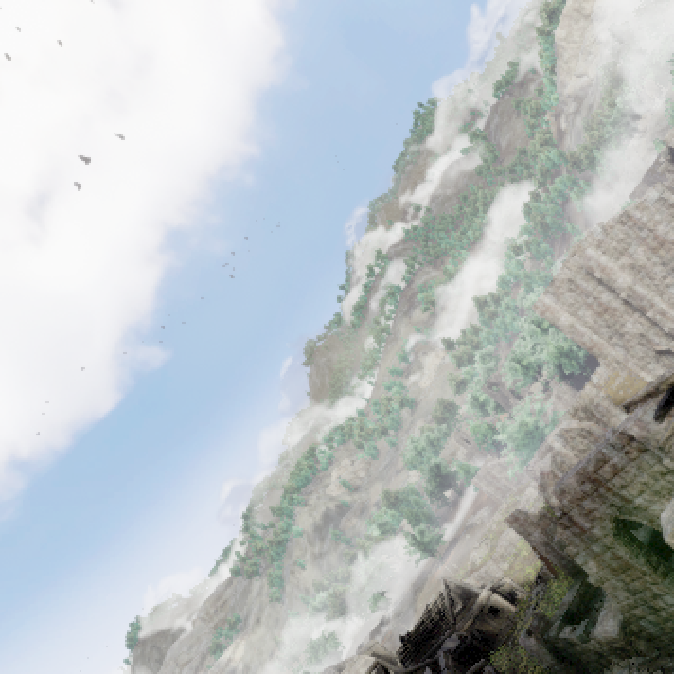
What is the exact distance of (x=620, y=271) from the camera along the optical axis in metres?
34.6

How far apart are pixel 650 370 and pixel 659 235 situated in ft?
30.3

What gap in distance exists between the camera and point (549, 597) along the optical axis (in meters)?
35.6

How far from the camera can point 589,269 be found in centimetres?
3591

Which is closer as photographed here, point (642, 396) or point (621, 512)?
point (642, 396)

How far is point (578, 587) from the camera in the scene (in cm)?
2670

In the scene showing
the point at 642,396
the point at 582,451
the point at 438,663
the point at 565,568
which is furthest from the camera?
the point at 438,663

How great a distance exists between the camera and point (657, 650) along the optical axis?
65.6ft

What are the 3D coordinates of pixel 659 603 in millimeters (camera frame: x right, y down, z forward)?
(11305, 9265, 18784)

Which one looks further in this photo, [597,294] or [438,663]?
[438,663]

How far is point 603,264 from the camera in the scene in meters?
35.2

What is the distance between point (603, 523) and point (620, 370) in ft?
68.9

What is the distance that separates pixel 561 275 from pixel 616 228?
4.90 metres

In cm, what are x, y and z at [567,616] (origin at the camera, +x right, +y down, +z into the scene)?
(1076, 1297, 2563)

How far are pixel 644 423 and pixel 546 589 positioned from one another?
88.8 feet

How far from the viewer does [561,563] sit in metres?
28.0

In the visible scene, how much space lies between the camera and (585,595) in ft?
86.9

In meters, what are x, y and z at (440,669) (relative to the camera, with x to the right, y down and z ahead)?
(7.33, 23.13, 39.40)

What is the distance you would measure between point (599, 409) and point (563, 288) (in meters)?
8.60

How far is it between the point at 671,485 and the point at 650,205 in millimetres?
21089

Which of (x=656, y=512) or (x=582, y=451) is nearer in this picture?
(x=656, y=512)

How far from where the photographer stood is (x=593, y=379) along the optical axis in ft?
117

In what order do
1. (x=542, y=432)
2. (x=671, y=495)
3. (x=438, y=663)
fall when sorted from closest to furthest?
(x=671, y=495) → (x=438, y=663) → (x=542, y=432)
